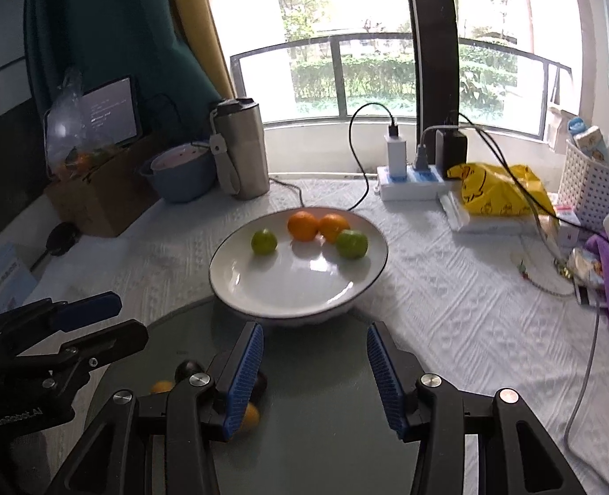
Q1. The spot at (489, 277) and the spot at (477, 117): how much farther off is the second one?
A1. 1.162 meters.

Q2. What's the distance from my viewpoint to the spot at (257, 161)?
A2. 0.415 meters.

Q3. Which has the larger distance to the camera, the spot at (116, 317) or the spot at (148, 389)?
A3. The spot at (116, 317).

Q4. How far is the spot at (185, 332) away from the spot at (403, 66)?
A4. 1.866 meters.

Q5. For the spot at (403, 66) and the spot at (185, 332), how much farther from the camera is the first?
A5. 1.156 meters.

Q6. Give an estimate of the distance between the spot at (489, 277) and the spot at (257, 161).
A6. 0.362 meters.

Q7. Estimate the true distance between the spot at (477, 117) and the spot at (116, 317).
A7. 2.010 meters.

